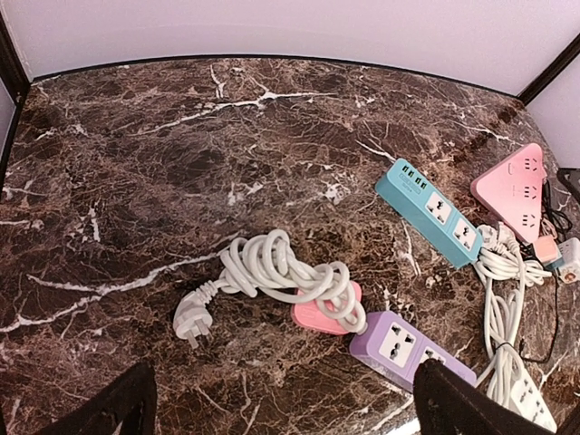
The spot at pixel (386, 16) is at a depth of 41.7cm.
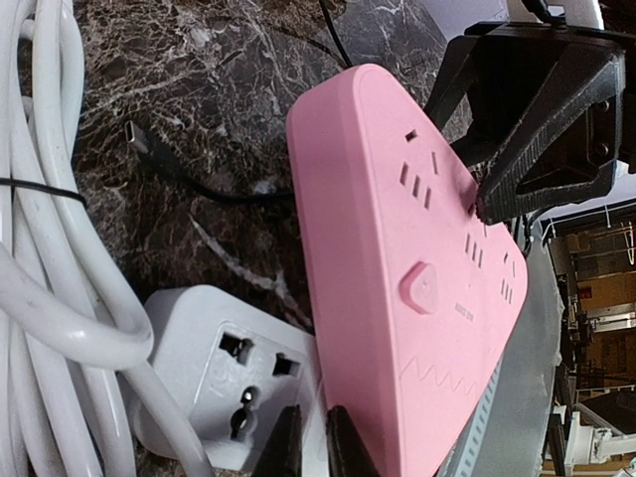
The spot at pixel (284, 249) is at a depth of 14.7cm.
